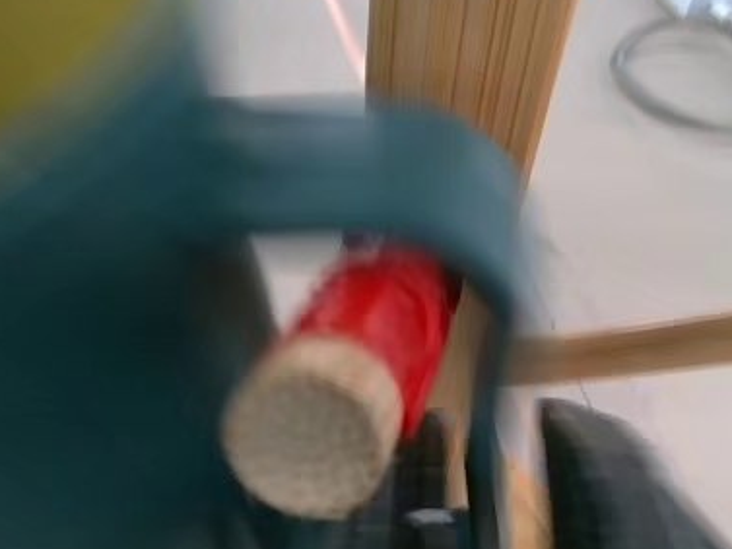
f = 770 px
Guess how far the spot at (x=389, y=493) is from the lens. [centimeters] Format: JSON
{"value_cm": 7.4}

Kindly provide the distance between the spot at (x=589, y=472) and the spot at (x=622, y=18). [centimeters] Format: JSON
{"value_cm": 45.2}

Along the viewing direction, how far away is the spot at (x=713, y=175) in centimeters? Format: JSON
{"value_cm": 37.0}

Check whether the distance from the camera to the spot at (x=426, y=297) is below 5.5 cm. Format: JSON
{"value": false}

